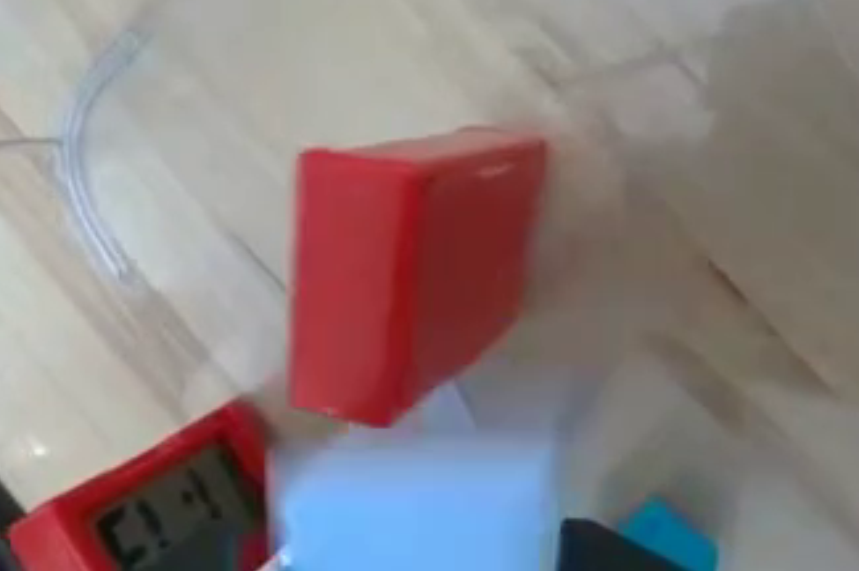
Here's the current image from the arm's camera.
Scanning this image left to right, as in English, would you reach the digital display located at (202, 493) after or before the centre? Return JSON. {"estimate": "before"}
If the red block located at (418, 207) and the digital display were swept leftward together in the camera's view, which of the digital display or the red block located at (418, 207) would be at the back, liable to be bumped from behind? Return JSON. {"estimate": "the red block"}
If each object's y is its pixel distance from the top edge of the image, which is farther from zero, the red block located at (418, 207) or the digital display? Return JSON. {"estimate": "the digital display"}
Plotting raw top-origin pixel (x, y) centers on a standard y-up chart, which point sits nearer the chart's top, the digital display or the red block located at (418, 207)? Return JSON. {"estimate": "the digital display"}
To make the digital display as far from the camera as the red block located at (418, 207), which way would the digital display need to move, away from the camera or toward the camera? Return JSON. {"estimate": "toward the camera"}
